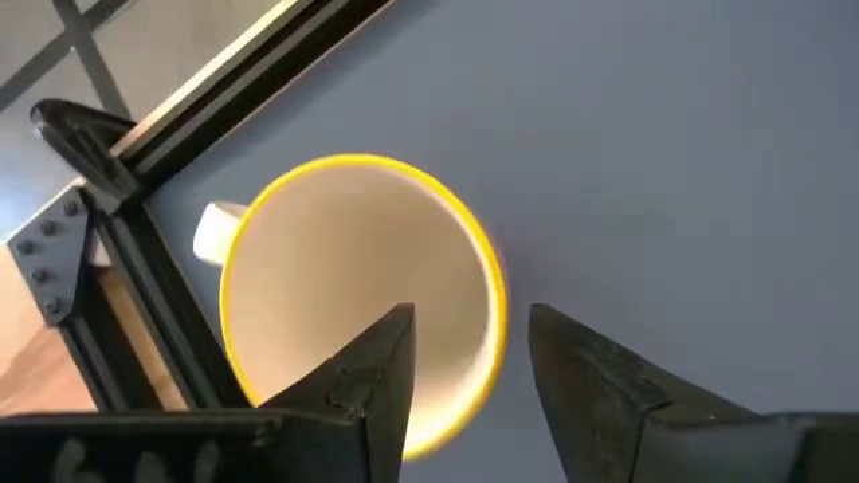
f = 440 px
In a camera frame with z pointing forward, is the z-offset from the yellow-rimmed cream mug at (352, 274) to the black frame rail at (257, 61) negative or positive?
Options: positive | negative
positive
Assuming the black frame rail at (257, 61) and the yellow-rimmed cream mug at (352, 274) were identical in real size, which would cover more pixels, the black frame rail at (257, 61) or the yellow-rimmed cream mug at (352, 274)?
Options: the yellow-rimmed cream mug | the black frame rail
the yellow-rimmed cream mug
